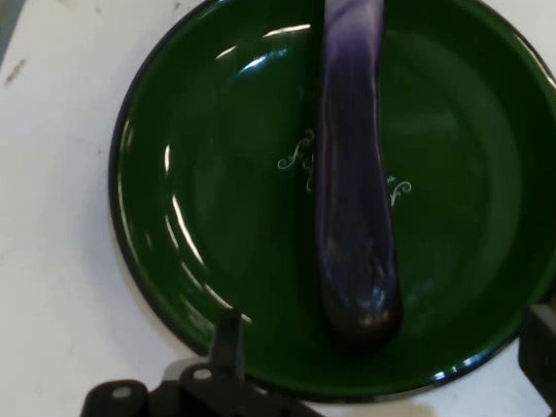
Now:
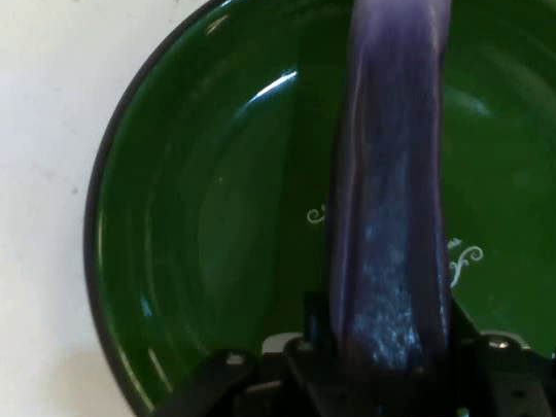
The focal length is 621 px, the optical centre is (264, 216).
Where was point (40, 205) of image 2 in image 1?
[73, 164]
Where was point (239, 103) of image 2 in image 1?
[223, 82]
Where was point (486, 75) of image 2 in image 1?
[411, 55]
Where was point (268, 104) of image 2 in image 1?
[246, 82]
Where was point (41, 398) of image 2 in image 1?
[76, 306]
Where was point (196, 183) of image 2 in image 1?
[191, 142]
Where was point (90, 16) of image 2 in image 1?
[109, 23]
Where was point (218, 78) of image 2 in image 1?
[207, 63]
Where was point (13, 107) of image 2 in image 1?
[52, 92]
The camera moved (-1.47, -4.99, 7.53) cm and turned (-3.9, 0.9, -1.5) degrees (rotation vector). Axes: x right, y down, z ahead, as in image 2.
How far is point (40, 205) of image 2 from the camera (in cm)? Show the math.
Match in image 1: (73, 164)
Lens distortion: small
With the camera's turn undone = (73, 164) rotated by (3.9, -0.9, 1.5) degrees = (63, 116)
Disparity in y = 116 - 205 = -89 px
Pixels from centre = 116 - 216 = -100 px
Depth = (focal length * move down - pixels from centre * move ahead) / disparity = (621 * (-4.99) - (-100) * 7.53) / (-89) = (-3098.79 - (-753)) / (-89) = -2345.79 / (-89) = 26.4 cm
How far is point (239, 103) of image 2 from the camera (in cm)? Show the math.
Match in image 1: (223, 82)
Lens distortion: small
With the camera's turn undone = (223, 82) rotated by (3.9, -0.9, 1.5) degrees = (217, 36)
Disparity in y = 36 - 103 = -67 px
Pixels from centre = 36 - 216 = -180 px
Depth = (focal length * move down - pixels from centre * move ahead) / disparity = (621 * (-4.99) - (-180) * 7.53) / (-67) = (-3098.79 - (-1355.4)) / (-67) = -1743.39 / (-67) = 26.0 cm
